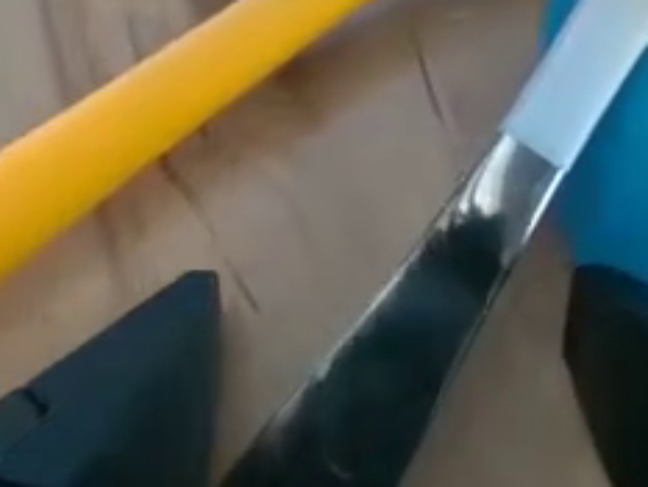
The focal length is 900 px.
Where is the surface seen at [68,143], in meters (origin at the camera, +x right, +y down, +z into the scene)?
(-0.027, -0.011, 0.093)

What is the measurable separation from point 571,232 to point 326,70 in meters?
0.032

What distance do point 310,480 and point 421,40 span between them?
0.165ft

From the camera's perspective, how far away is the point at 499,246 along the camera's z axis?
0.086m

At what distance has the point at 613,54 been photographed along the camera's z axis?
86 mm

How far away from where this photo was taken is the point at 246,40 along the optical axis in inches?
3.70

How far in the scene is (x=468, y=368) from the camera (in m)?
0.091

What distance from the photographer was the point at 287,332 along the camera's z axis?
0.309 feet

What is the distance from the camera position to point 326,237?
0.315 ft

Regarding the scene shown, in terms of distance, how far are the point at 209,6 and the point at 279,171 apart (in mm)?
26

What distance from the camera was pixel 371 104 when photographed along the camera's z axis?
3.93 inches

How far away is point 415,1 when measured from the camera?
0.104 metres

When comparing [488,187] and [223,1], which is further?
[223,1]

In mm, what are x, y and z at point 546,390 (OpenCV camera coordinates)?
(22, 14, 91)

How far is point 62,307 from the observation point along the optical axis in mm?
98

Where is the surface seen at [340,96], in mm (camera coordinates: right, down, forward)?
(2, -17, 100)

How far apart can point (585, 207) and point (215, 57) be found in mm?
41

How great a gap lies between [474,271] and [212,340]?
2.9 cm

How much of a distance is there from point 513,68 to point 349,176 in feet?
0.073
